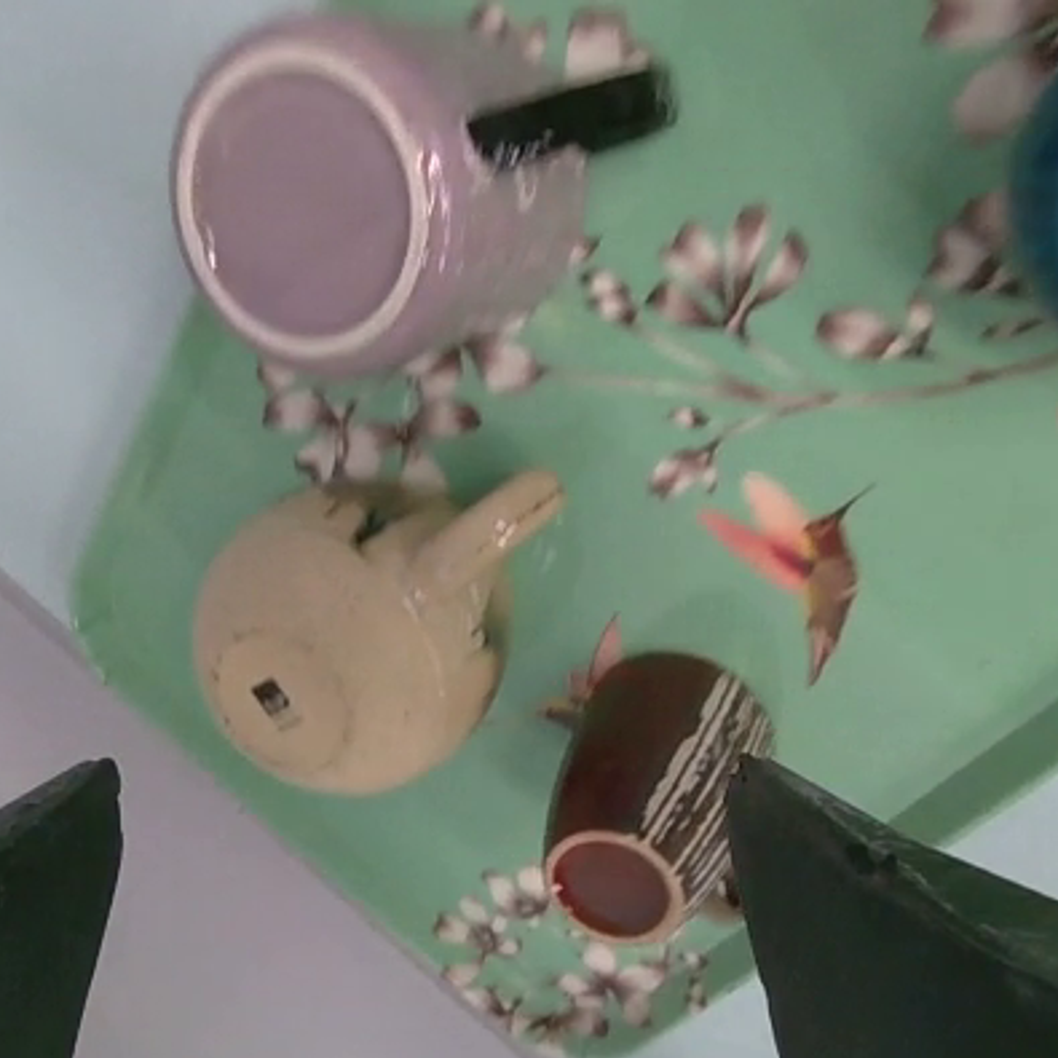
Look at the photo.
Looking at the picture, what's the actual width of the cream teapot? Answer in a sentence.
To grasp the cream teapot, the gripper must open about 97 mm.
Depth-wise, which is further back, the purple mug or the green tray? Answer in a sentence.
Of the purple mug and the green tray, the more distant from the viewpoint is the green tray.
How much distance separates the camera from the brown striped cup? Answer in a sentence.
Along the camera's viewing axis, the brown striped cup is 299 mm out.
